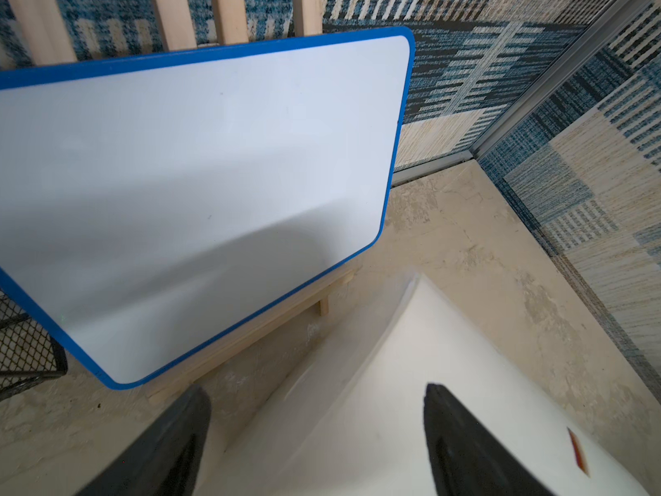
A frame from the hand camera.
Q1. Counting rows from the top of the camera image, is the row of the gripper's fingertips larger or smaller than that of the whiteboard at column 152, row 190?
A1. Larger

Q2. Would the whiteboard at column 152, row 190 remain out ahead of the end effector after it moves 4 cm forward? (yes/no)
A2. yes

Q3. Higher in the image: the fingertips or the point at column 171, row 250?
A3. The point at column 171, row 250

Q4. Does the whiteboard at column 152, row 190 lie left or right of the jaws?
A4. Left!

